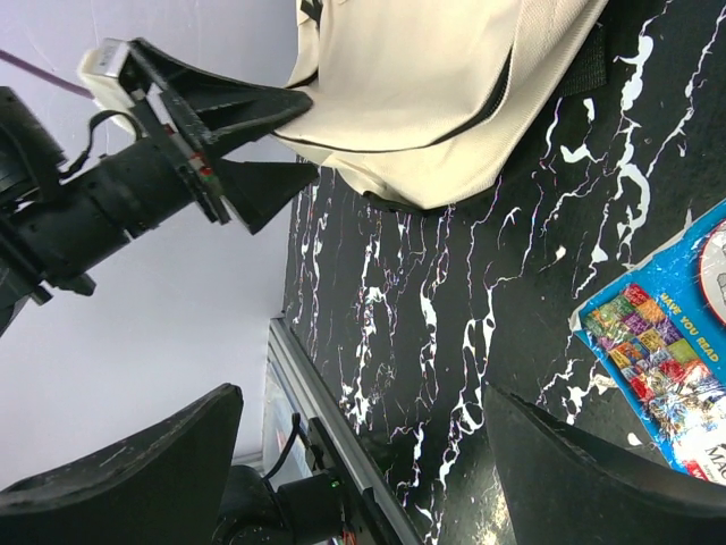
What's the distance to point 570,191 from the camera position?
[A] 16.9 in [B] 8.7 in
B
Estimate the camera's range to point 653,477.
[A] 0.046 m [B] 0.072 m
B
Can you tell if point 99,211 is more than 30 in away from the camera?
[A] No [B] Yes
A
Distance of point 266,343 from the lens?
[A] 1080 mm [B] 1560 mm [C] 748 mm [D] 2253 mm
C
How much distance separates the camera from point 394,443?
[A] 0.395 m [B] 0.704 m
A
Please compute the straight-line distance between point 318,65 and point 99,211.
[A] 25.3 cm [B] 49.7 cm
A
